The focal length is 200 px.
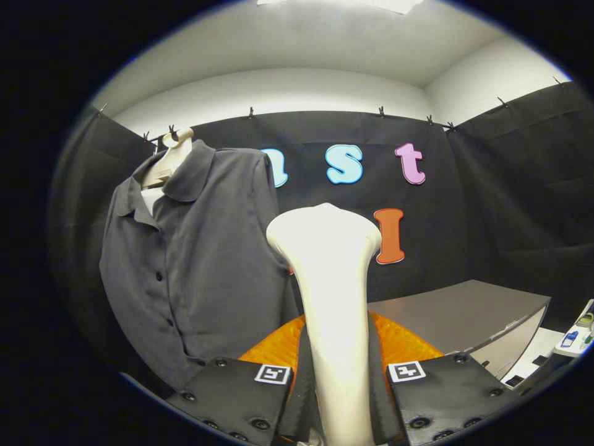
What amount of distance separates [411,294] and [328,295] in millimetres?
1122

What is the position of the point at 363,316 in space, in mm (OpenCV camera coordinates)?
(36, 63, 102)

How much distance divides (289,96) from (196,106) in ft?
2.854

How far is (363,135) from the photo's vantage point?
1.078 metres

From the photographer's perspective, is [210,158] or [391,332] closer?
[391,332]

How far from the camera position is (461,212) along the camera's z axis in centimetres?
98.8

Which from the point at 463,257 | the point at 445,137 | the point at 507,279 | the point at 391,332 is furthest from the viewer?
the point at 445,137

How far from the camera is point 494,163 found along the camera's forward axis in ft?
2.404

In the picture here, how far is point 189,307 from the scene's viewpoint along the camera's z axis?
0.276 meters

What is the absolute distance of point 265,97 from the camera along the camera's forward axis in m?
1.434

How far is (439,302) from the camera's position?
372 millimetres

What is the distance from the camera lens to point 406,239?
3.242 feet

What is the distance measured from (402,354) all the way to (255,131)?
1.274 m

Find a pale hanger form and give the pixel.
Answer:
(170, 158)

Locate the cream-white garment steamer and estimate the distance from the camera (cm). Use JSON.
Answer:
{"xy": [330, 291], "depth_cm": 11.0}

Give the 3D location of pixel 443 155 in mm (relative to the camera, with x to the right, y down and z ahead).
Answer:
(972, -560, 1058)

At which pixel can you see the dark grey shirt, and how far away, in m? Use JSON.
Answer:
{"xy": [200, 266], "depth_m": 0.293}

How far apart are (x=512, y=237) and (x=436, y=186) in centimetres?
61.2

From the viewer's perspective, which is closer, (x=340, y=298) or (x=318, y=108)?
(x=340, y=298)

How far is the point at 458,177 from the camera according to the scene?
1.030m

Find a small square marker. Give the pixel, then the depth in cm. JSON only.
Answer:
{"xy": [273, 373], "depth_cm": 6.0}
